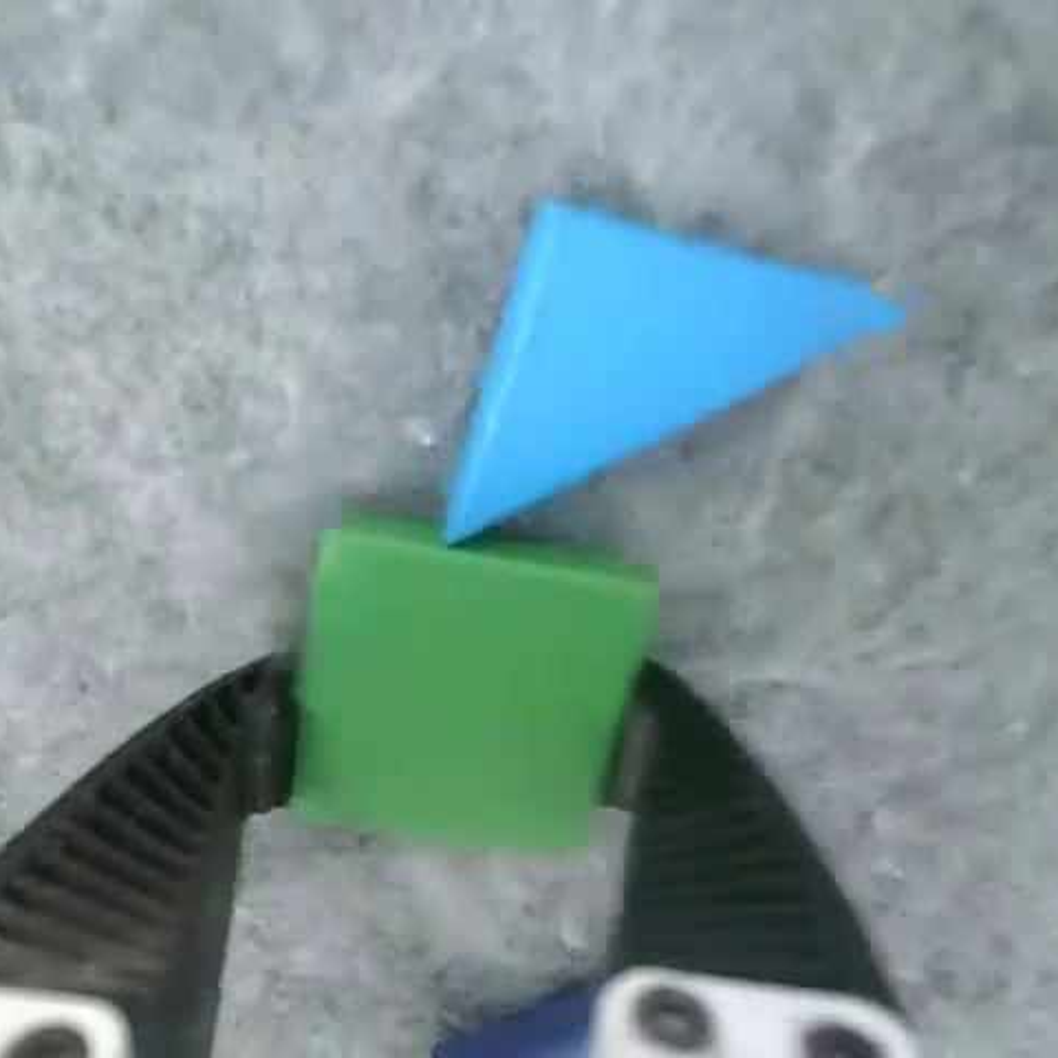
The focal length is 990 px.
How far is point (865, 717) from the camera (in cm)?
11.9
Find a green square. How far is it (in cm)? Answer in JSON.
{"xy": [470, 684], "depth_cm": 10.9}
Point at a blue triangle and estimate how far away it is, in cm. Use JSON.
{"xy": [640, 355], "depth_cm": 9.4}
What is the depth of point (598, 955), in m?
0.136
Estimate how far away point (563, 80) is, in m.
0.090
